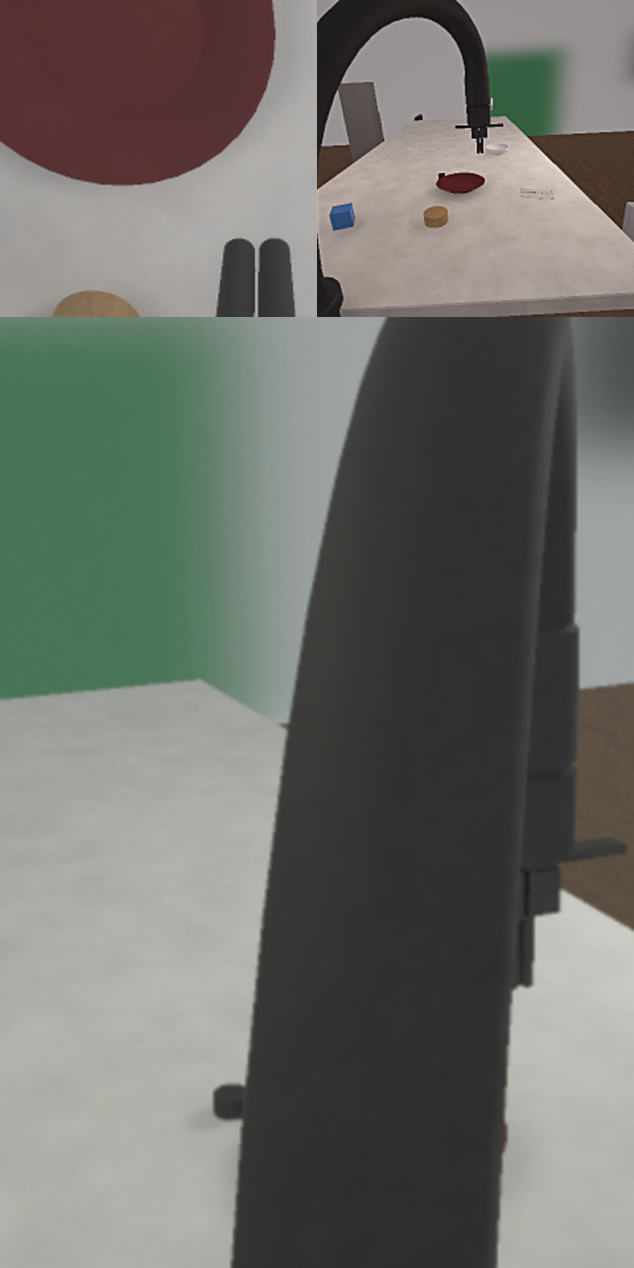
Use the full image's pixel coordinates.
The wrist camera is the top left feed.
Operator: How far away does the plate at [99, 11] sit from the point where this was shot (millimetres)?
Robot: about 213 millimetres
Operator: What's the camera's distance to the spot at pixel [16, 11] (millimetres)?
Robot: about 219 millimetres
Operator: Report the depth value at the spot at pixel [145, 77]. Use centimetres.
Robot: about 22.3 centimetres
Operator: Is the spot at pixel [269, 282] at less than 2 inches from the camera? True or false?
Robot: false
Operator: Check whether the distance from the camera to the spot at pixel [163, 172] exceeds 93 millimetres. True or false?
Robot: true
